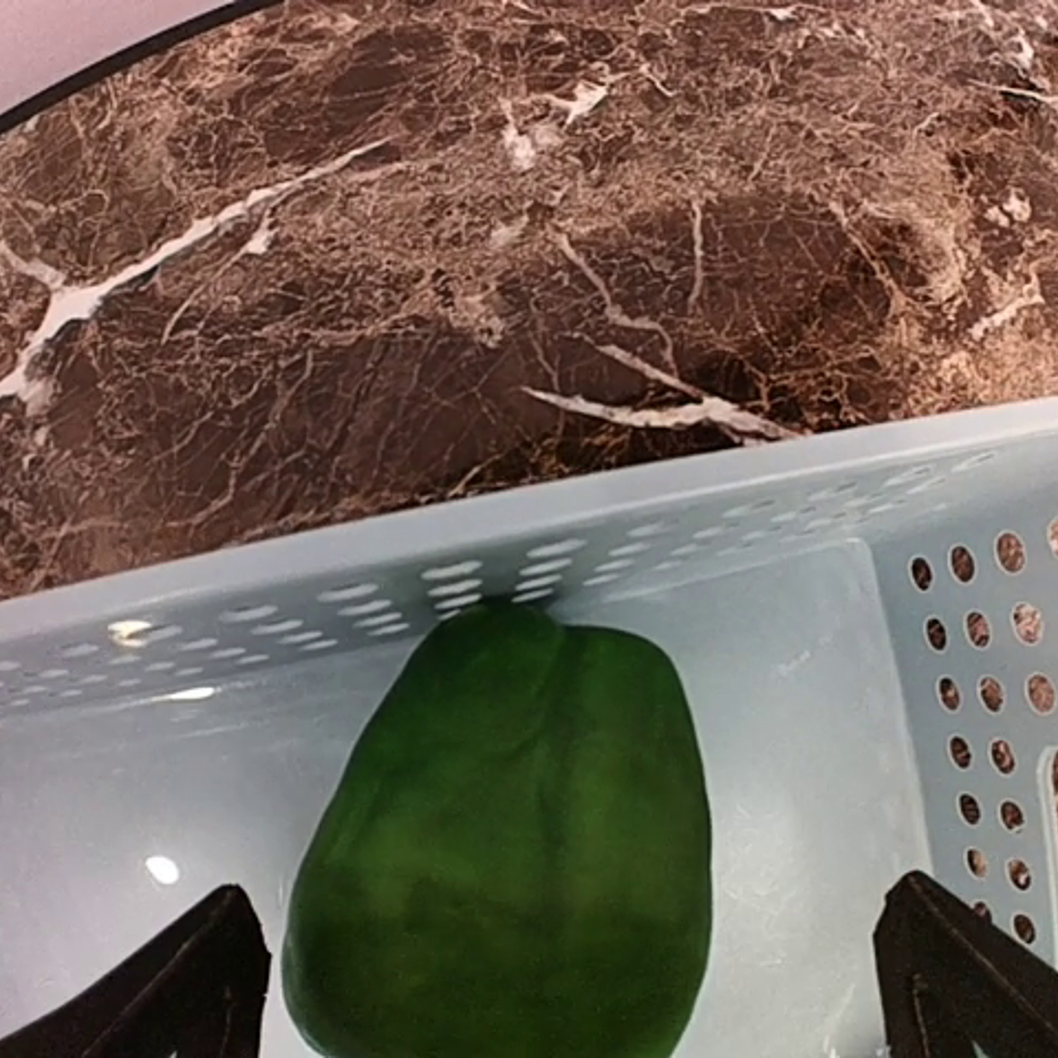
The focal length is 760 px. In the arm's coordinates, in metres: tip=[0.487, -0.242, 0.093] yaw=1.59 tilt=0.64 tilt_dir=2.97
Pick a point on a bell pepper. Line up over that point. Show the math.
Bell pepper: pixel (510, 860)
Going straight down, the gripper lands at: (569, 923)
Gap right in the image ≈ -0.008 m
Gap up in the image ≈ 0.009 m
Image right, in the arm's axes = (cos(yaw), sin(yaw)) = (cos(1.59), sin(1.59)) = (-0.019, 1.000)
Image up, in the arm's axes = (-sin(yaw), cos(yaw)) = (-1.000, -0.019)
Move = gap right × image right + gap up × image up = -0.008 × (-0.019, 1.000) + 0.009 × (-1.000, -0.019) = (-0.009, -0.008) m
Goal = tip + move = (0.487, -0.242) + (-0.009, -0.008) = (0.478, -0.250) m
Distance to move = √((-0.009)² + (-0.008)²) = 0.012 m
Lined up before the move (within 0.02 m)? 0.012 < 0.02, so yes
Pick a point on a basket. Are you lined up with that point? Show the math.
Basket: pixel (1017, 638)
Going straight down, the gripper lands at: (569, 923)
Gap right in the image ≈ 0.096 m
Gap up in the image ≈ 0.038 m
Image right, in the arm's axes = (cos(yaw), sin(yaw)) = (cos(1.59), sin(1.59)) = (-0.019, 1.000)
Image up, in the arm's axes = (-sin(yaw), cos(yaw)) = (-1.000, -0.019)
Move = gap right × image right + gap up × image up = 0.096 × (-0.019, 1.000) + 0.038 × (-1.000, -0.019) = (-0.040, 0.095) m
Goal = tip + move = (0.487, -0.242) + (-0.040, 0.095) = (0.447, -0.147) m
Distance to move = √((-0.040)² + 0.095²) = 0.103 m
Lined up (within 0.02 m)? 0.103 ≥ 0.02, so no
